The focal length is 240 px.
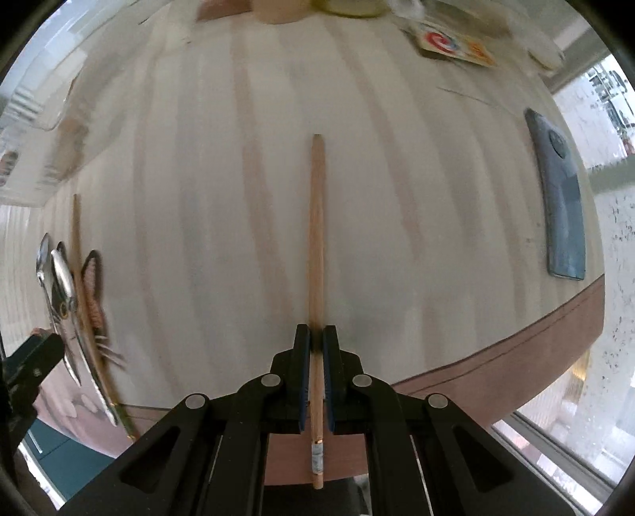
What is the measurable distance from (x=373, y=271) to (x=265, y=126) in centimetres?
10.0

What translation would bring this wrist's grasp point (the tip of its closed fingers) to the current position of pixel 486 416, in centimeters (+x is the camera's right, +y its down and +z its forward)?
(13.3, 7.6, 0.1)

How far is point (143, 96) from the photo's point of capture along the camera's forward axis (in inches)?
4.46

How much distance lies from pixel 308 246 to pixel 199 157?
8.3cm

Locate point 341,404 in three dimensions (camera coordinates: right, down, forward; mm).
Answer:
(8, 43, 71)

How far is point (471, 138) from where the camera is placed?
4.75 inches

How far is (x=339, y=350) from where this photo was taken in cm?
9.6

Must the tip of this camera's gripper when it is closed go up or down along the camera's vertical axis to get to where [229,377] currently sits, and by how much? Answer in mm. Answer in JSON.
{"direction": "down", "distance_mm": 23}

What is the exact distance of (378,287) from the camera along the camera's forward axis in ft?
0.406

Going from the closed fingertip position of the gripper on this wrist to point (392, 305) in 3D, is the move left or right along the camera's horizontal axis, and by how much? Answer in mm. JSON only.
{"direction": "right", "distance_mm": 40}

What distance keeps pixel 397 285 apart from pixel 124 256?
16.6cm

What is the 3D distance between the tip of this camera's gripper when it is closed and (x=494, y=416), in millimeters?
165

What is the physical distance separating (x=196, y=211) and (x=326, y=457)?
0.561 ft

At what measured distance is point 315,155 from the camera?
4.74 inches

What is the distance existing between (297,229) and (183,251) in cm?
6.5

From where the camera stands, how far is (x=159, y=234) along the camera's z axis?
0.393ft

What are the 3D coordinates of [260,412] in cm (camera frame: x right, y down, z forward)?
(-1.6, 4.1, 6.1)

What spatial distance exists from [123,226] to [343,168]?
14.1 cm

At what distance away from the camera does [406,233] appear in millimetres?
123

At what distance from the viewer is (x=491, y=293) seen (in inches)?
4.95

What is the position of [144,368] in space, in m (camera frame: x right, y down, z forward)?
(-0.113, 0.063, 0.123)

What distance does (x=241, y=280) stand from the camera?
12.2cm
